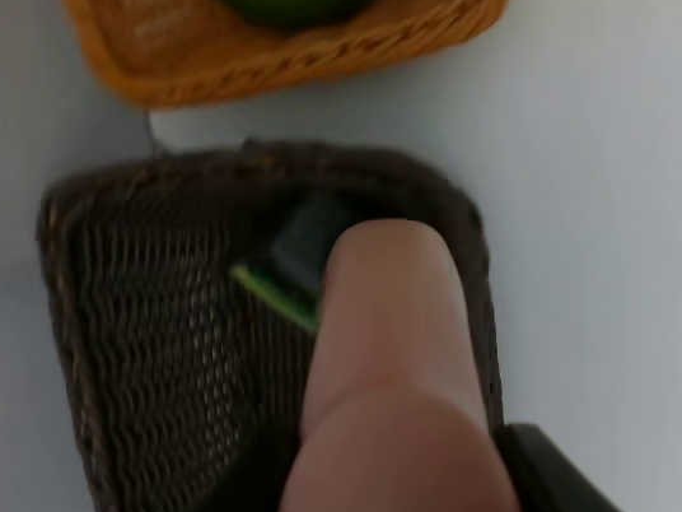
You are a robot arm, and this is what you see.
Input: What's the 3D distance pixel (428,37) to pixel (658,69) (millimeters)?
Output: About 99 mm.
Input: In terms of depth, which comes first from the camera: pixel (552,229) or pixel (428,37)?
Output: Pixel (428,37).
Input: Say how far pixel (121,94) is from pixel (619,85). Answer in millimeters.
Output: About 203 mm.
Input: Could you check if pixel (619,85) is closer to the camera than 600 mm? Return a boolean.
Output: True
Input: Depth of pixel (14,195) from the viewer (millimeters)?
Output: About 340 mm.
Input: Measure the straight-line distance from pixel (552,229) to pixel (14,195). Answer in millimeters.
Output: About 232 mm.
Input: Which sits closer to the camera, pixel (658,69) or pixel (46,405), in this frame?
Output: Pixel (658,69).
